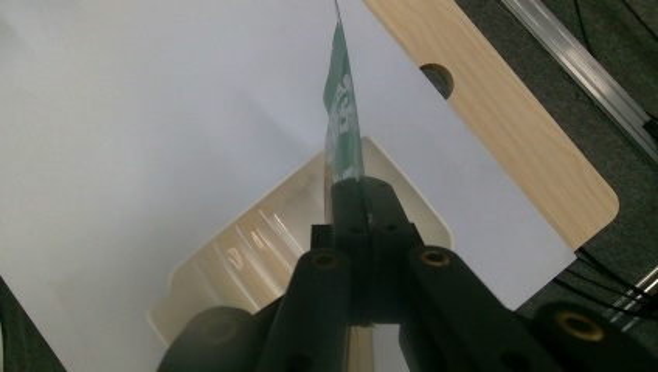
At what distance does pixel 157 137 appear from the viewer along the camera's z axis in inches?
14.67

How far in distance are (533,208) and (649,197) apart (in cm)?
101.9

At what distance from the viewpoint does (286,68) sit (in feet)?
1.228

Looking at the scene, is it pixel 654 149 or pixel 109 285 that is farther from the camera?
pixel 654 149

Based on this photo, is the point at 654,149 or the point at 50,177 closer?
the point at 50,177

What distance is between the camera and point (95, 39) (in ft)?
1.253

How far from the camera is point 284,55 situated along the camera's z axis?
1.231 feet

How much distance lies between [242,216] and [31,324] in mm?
381

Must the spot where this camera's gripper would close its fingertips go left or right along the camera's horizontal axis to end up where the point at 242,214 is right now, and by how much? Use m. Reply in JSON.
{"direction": "left", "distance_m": 0.090}

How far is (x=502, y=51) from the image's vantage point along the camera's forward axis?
1.080 meters

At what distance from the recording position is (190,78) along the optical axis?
14.79 inches

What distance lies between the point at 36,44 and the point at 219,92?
8.72 inches

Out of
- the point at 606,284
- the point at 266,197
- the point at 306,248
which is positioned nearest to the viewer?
the point at 266,197

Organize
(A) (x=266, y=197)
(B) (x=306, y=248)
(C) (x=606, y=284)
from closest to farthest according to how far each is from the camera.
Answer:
(A) (x=266, y=197) → (B) (x=306, y=248) → (C) (x=606, y=284)

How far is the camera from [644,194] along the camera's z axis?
103.3 centimetres

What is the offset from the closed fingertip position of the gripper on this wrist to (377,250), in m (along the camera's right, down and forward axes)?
(0.003, 0.009, -0.029)

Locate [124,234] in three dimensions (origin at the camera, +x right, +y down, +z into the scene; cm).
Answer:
(-22.3, 5.4, 36.8)

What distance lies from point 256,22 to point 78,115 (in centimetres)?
22.7

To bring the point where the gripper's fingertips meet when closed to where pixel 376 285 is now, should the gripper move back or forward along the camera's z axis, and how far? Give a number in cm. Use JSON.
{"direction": "back", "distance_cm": 3.0}

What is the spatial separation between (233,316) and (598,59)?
139.5 cm

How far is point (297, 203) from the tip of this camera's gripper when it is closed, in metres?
0.248

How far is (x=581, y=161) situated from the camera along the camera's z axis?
0.384 metres

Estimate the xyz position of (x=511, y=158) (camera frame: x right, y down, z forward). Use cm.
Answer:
(20.9, -3.1, 38.4)

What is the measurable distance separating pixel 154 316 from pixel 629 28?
4.851 feet

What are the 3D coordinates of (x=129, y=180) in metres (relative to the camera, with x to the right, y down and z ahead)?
(-0.220, -0.006, 0.371)

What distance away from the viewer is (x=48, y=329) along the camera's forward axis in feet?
1.204
